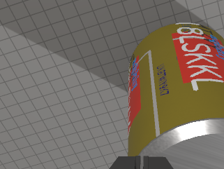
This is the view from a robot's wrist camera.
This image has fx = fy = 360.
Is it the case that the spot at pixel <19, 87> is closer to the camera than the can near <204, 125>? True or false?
False.

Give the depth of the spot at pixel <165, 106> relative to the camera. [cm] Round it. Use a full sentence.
The spot at pixel <165, 106> has a depth from the camera of 16 centimeters.

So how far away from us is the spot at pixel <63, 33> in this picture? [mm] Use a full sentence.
In camera coordinates, the spot at pixel <63, 33> has a depth of 243 millimeters.

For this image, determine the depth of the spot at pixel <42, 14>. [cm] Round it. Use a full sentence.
The estimated depth of the spot at pixel <42, 14> from the camera is 24 centimeters.

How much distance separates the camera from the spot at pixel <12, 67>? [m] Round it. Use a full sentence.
The spot at pixel <12, 67> has a depth from the camera of 0.26 meters.

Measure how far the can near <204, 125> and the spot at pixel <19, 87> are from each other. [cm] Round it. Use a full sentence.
The actual distance between the can near <204, 125> and the spot at pixel <19, 87> is close to 16 centimeters.

